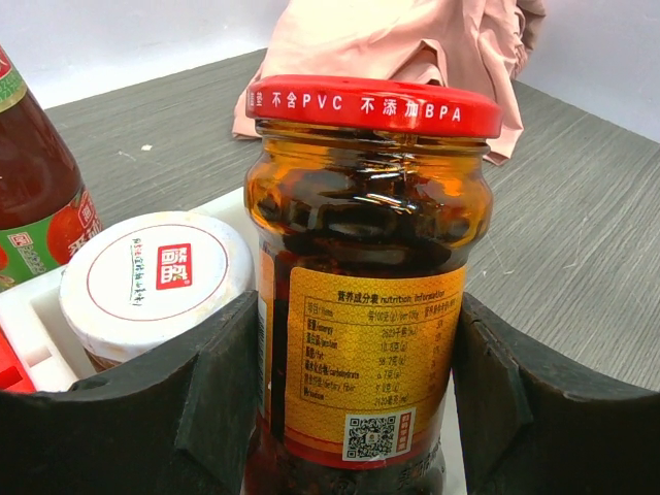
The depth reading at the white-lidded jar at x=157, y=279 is 0.149 metres.
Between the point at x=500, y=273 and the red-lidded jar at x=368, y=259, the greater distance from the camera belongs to the point at x=500, y=273.
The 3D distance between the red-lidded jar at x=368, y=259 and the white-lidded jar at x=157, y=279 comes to 0.085 metres.
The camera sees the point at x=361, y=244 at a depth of 0.093 metres.
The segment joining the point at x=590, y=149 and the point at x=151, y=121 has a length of 0.408 metres.
